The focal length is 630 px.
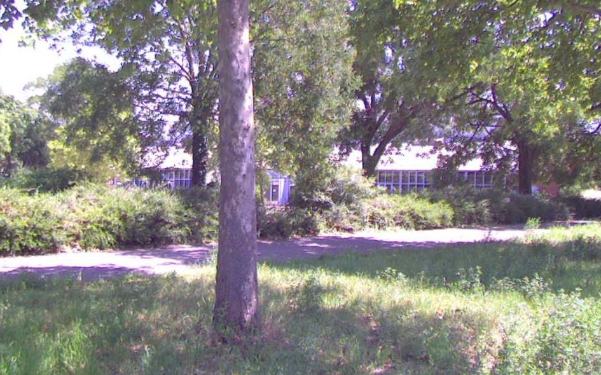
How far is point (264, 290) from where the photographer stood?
7.98 meters

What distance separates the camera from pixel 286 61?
53.0 ft

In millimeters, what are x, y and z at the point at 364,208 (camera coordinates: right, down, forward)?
(2013, 672, 21090)

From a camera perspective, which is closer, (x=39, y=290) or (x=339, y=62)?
(x=39, y=290)

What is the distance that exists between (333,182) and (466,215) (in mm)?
7135

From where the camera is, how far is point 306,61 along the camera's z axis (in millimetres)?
16154

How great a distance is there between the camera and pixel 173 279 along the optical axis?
8.57 metres

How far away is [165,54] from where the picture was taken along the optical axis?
29.9 ft

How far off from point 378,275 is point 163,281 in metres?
3.38

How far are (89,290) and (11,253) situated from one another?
479cm

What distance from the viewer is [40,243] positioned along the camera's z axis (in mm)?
11432

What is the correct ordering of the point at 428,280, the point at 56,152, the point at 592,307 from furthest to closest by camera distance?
the point at 56,152
the point at 428,280
the point at 592,307

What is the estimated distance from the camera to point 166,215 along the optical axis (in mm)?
14029

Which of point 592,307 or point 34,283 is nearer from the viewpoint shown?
point 592,307

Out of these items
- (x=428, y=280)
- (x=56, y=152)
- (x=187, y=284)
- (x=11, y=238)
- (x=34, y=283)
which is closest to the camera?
(x=34, y=283)

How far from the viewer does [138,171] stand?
2361 centimetres

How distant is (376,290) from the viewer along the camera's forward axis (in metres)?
8.37

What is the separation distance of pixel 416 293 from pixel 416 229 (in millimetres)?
14370

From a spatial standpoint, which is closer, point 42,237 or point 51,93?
point 42,237

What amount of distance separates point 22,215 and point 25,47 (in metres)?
3.57

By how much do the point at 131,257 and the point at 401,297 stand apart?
562 centimetres

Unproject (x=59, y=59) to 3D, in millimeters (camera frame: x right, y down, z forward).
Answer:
(-7982, -4121, 20068)

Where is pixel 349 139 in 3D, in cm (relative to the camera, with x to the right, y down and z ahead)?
(248, -244, 3412)
